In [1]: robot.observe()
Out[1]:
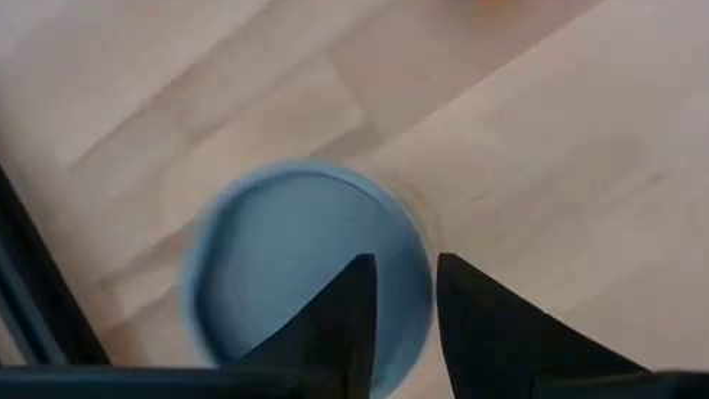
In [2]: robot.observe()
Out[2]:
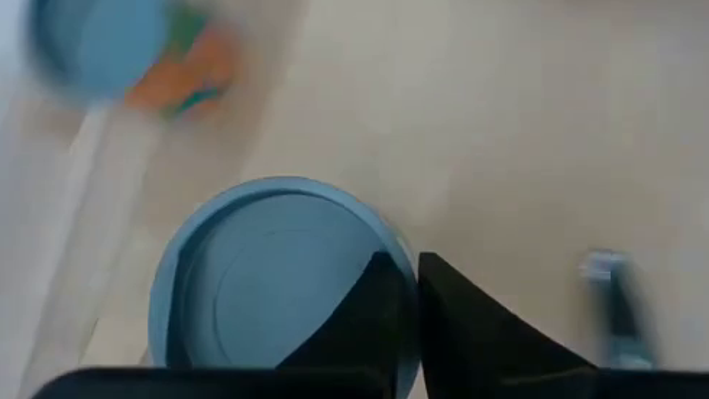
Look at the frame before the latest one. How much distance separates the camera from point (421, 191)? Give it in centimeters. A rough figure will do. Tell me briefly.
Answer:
I'd say 19 centimeters.
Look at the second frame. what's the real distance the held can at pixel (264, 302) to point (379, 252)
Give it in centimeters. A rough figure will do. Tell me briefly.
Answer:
The distance is about 3 centimeters.
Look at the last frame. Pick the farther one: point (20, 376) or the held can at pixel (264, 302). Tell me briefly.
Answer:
Point (20, 376) is further.
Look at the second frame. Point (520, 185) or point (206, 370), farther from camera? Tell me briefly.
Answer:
point (520, 185)
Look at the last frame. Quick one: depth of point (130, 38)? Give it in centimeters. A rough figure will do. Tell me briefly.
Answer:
The camera is 17 centimeters from point (130, 38).
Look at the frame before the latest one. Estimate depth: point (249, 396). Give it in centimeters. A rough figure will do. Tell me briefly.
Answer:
Its depth is about 4 centimeters.
